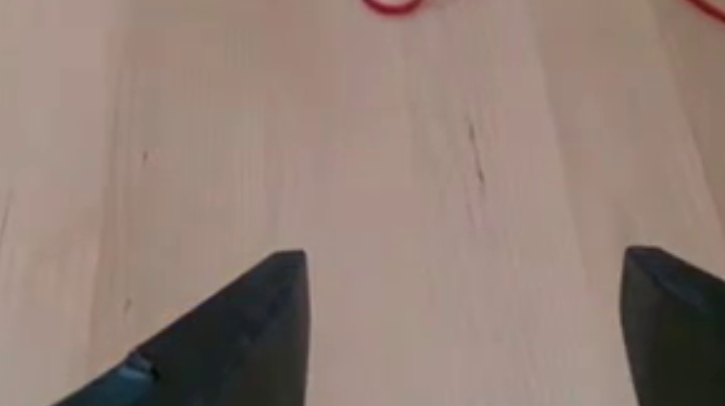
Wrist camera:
| the spot at (61, 284) observed depth | 22.9 cm |
| d(the spot at (267, 146), the spot at (196, 279)) | 4.8 cm |
| the spot at (21, 83) depth (from camera) | 25.9 cm |
| the spot at (196, 279) compared to the spot at (96, 38), nearer | The spot at (196, 279) |
| the spot at (169, 66) range from camera | 26.6 cm |
